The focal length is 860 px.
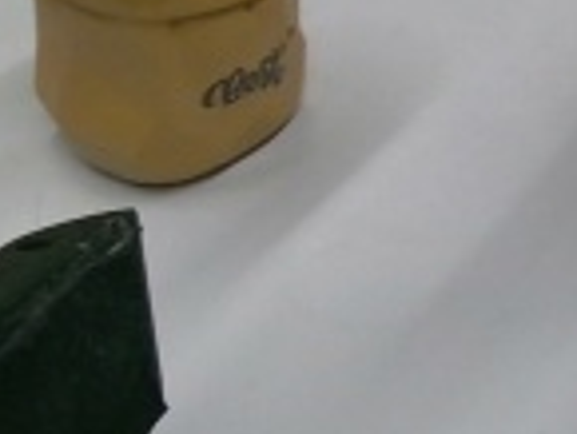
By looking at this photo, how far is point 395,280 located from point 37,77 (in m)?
0.13

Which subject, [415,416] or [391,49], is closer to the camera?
[415,416]

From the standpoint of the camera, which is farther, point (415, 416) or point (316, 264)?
point (316, 264)

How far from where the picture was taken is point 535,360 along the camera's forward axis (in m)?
0.23

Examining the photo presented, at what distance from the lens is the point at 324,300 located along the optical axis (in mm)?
252

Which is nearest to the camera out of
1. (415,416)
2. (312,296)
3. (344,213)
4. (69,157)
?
(415,416)

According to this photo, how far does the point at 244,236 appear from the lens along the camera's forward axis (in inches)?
10.71

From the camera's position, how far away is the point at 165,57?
0.838ft

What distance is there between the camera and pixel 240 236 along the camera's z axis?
0.27 meters

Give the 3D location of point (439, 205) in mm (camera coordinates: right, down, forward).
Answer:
(49, -4, 279)

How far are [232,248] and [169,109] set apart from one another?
0.145 ft

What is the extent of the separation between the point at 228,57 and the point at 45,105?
62 mm

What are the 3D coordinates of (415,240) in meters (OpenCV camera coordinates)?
(0.040, 0.007, 0.268)

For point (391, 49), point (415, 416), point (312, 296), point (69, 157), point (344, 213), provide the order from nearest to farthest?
1. point (415, 416)
2. point (312, 296)
3. point (344, 213)
4. point (69, 157)
5. point (391, 49)

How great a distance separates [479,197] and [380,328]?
2.61 inches

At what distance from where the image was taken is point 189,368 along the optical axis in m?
0.24

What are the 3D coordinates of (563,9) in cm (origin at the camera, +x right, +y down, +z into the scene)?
(12.1, -9.3, 37.0)

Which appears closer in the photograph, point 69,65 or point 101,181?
point 69,65

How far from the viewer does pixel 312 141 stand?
1.000 ft

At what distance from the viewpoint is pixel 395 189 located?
0.936ft

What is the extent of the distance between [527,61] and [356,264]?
0.13 m

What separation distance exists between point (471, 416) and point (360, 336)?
3.9 cm

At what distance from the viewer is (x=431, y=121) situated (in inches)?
12.26
